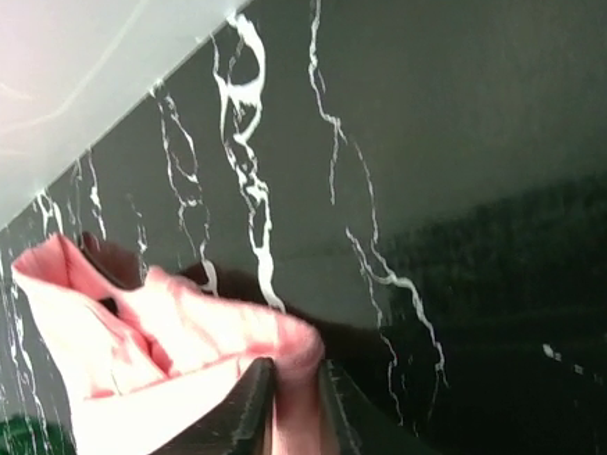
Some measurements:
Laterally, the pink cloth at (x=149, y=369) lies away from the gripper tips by 6.3 centimeters to the left.
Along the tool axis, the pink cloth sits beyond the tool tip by 4.5 centimeters.
